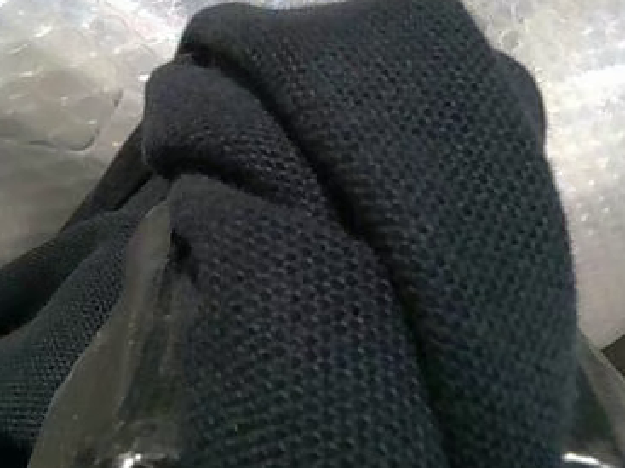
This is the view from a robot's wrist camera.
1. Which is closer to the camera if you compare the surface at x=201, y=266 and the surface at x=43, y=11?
surface at x=201, y=266
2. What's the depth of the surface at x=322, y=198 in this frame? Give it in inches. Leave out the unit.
2.4
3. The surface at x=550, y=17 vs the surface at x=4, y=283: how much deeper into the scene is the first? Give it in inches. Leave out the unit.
3.2
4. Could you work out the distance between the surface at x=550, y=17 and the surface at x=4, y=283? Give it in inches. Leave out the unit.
6.8
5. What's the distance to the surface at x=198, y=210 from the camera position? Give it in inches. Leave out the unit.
2.6
